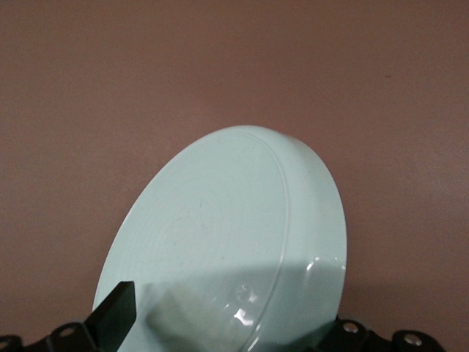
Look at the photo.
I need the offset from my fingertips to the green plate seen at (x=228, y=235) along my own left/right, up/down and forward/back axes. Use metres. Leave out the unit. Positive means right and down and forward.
[0.006, -0.038, -0.025]
